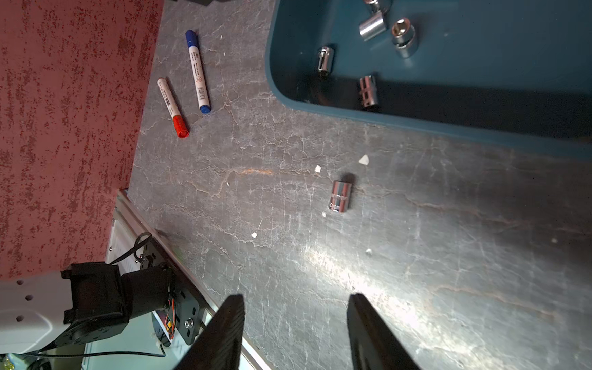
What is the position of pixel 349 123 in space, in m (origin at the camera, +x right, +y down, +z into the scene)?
(0.051, -0.055, 0.218)

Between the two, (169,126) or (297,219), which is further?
(169,126)

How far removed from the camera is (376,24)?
0.625 feet

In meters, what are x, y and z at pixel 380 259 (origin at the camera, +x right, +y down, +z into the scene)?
(0.072, 0.059, 0.199)

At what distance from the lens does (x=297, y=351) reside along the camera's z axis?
245mm

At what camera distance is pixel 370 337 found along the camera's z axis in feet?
0.23

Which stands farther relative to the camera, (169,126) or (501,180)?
(169,126)

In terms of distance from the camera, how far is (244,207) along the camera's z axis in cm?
29.8

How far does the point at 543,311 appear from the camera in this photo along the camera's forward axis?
0.473 ft

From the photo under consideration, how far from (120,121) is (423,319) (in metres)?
0.66

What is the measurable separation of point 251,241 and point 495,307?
23.1cm

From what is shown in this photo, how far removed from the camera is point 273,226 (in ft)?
0.88

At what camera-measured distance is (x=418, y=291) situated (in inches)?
7.19

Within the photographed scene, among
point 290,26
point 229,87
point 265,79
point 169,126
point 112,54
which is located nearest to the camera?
point 290,26

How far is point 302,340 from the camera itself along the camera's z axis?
0.792ft

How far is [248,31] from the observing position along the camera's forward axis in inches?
12.05

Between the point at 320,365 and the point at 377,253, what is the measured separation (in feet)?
0.40

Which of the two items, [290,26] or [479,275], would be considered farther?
[290,26]

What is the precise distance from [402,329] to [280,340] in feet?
0.44

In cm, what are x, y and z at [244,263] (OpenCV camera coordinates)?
(-6.7, 9.3, 29.5)

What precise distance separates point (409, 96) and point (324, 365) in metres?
0.24

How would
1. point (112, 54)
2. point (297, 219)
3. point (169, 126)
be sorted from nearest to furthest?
point (297, 219) < point (169, 126) < point (112, 54)

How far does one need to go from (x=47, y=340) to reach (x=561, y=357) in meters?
0.42
